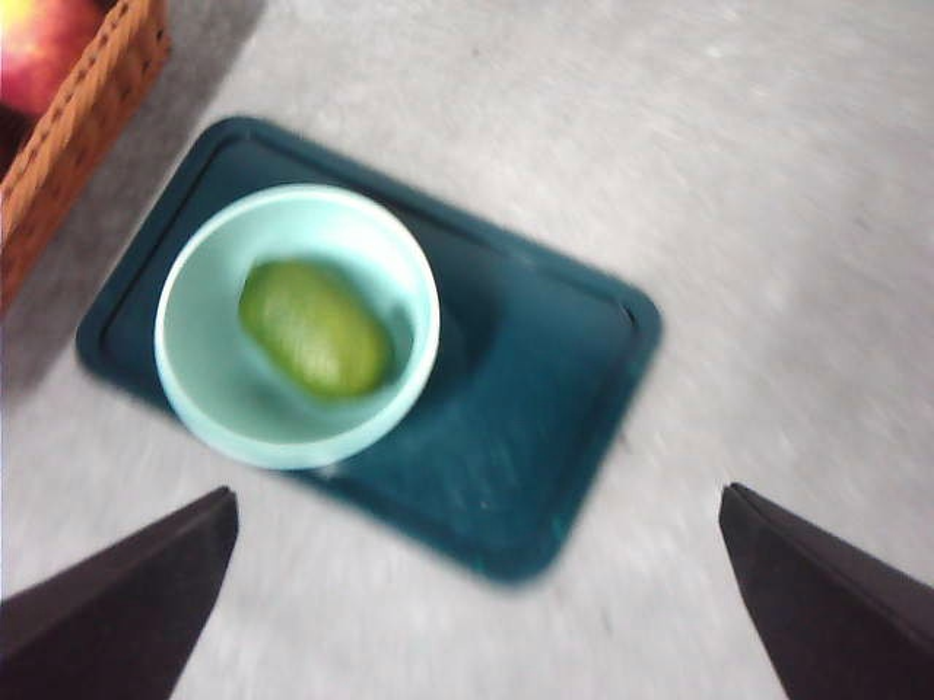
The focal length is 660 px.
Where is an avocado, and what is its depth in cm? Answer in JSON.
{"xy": [315, 327], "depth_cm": 28.1}
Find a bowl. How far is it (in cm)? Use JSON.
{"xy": [205, 393], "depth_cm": 28.4}
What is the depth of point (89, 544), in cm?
32.2
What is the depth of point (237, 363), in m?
0.306
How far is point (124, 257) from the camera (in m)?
0.343
